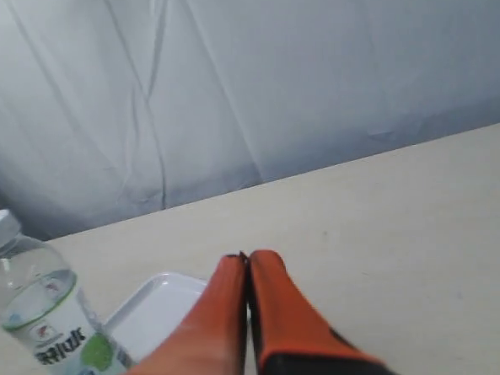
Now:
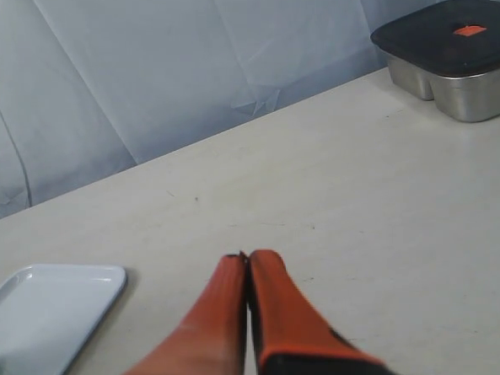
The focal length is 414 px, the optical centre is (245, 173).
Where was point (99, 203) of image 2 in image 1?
[228, 219]
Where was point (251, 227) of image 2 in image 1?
[388, 282]
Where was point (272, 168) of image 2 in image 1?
[413, 215]
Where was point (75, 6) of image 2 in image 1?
[228, 30]
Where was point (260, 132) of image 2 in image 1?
[399, 169]
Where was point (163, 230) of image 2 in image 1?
[291, 262]
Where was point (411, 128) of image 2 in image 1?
out of view
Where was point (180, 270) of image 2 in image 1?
hidden
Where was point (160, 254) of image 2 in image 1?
hidden
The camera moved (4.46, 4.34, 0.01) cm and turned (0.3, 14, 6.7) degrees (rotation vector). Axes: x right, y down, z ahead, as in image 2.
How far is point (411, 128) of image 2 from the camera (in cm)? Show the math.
Match in image 1: out of view, so can't triangulate
Estimated depth ≈ 50.6 cm
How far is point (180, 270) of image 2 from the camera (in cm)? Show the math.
Match in image 1: hidden, so can't triangulate
Estimated depth ≈ 43.5 cm
